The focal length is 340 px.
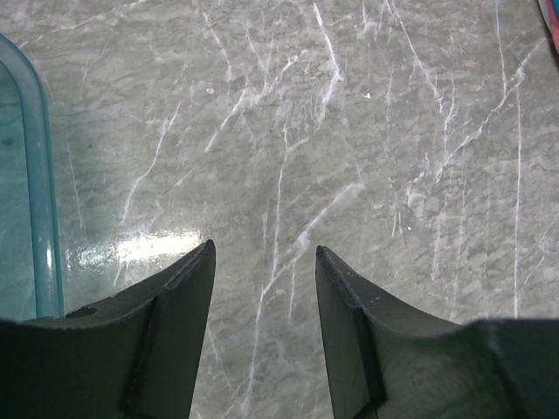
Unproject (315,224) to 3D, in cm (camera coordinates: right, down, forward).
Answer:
(3.8, 1.3, 34.9)

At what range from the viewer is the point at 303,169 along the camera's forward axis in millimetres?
357

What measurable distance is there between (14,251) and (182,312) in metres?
0.268

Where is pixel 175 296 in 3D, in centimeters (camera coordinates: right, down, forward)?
(-2.9, 2.4, 9.5)

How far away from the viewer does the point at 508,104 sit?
43.6 centimetres

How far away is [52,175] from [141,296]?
192 millimetres

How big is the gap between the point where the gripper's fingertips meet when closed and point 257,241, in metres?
0.184

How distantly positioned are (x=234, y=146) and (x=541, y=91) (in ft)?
1.385

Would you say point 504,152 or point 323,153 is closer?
point 323,153

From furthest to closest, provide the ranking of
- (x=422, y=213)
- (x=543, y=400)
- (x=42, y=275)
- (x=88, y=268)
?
1. (x=422, y=213)
2. (x=88, y=268)
3. (x=42, y=275)
4. (x=543, y=400)

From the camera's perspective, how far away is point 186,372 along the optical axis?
10.9 cm

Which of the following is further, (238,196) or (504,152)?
(504,152)

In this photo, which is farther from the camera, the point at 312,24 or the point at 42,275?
the point at 312,24

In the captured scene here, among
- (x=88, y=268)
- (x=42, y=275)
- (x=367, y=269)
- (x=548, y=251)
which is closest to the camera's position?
(x=42, y=275)

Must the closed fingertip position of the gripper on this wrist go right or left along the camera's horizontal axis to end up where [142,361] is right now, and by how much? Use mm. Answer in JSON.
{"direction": "left", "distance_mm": 24}

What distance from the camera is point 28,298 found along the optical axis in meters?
0.283

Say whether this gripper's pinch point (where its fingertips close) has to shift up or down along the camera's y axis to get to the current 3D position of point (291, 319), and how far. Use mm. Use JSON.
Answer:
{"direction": "down", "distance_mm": 85}

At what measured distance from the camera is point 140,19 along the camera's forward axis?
13.83 inches

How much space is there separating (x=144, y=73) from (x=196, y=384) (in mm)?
300

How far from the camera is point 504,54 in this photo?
45.1cm

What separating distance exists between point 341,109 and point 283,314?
0.229m

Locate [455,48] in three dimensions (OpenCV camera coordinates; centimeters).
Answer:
(22.8, -21.0, 43.5)

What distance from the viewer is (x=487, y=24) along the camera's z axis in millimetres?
455

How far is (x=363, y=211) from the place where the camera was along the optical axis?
363mm

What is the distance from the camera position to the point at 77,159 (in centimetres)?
31.2

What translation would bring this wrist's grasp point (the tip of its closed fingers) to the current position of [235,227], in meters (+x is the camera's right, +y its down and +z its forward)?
(-0.035, -0.003, 0.181)

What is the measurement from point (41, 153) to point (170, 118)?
133mm
